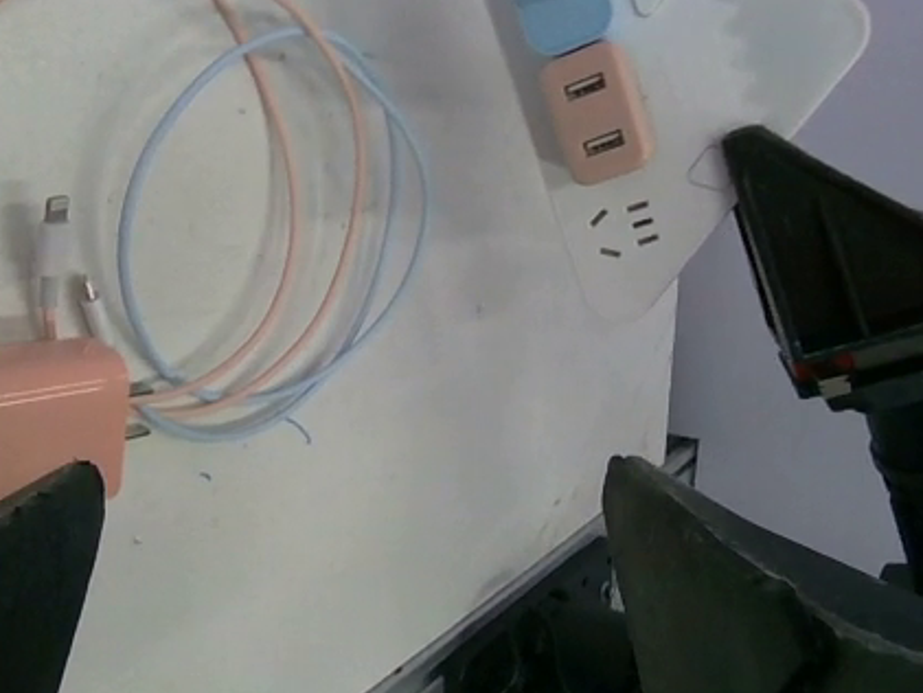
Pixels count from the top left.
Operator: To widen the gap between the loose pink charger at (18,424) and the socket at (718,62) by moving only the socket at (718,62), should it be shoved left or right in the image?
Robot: right
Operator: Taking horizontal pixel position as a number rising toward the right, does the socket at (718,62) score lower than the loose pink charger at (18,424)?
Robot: no
